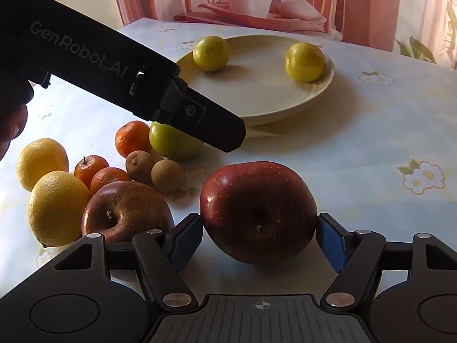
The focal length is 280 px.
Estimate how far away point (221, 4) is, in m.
0.612
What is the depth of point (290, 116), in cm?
25.4
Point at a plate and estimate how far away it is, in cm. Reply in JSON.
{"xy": [254, 87], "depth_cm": 31.9}
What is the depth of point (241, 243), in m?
0.124
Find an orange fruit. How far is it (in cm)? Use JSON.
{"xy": [133, 136], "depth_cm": 23.5}
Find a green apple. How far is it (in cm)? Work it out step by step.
Pixel: (174, 144)
Edge pixels: (149, 132), (194, 154)
Size in pixels = √((194 − 149)² + (154 − 132)²) = 50 px
Actual size ≈ 4.4 cm
Distance from the camera = focal length × actual size ÷ size in pixels = 280 × 4.4 ÷ 50 = 24.6 cm
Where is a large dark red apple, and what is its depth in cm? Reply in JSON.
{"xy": [258, 211], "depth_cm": 12.2}
